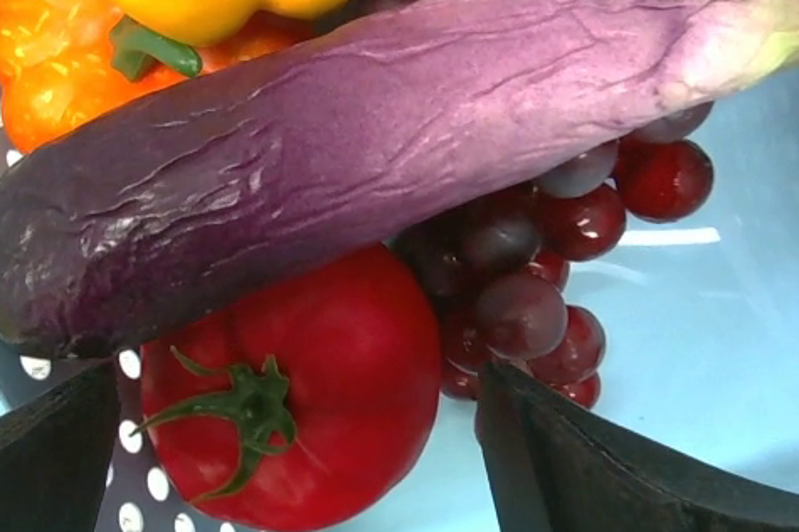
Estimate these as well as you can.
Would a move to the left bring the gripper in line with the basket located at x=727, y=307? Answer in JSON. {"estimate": false}
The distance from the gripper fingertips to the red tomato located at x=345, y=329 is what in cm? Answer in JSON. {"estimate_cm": 1.8}
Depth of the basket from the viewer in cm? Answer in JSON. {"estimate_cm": 19.1}
